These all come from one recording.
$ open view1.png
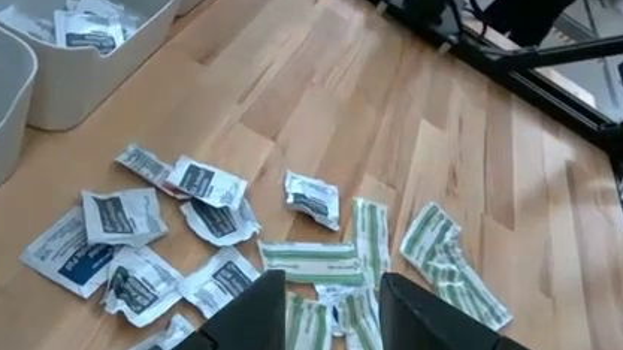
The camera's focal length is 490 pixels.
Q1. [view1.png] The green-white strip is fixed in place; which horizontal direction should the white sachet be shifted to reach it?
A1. Right

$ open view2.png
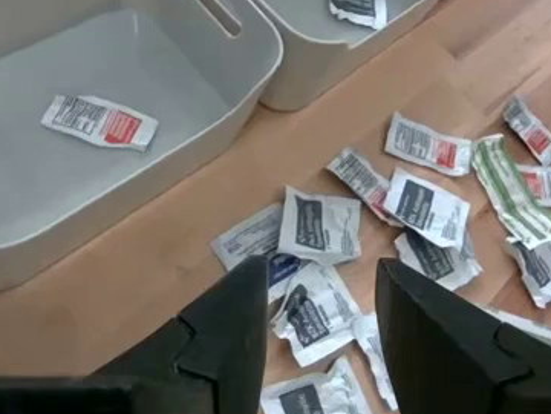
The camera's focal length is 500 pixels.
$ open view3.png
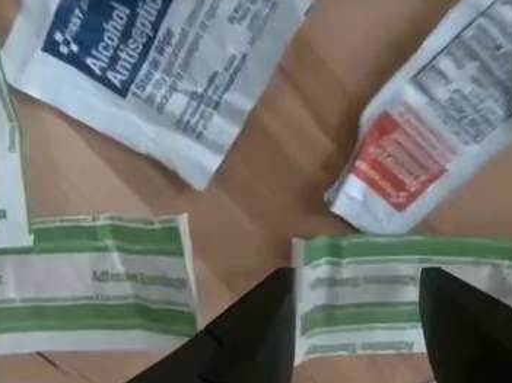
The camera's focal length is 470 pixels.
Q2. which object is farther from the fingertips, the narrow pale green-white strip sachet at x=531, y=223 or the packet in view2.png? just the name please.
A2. The narrow pale green-white strip sachet

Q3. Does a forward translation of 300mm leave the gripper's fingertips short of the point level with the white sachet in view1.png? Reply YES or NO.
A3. NO

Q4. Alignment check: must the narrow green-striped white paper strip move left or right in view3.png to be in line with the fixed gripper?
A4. Left

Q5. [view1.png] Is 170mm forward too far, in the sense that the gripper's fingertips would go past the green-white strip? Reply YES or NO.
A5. NO

